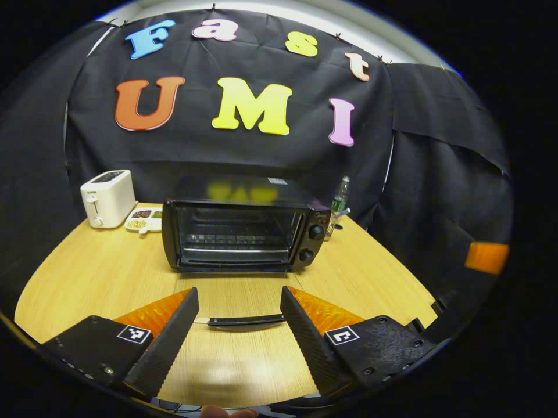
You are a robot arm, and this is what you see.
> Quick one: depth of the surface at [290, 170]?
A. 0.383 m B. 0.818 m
B
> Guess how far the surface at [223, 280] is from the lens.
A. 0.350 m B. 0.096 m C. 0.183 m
A
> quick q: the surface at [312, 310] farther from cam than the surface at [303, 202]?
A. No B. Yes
A
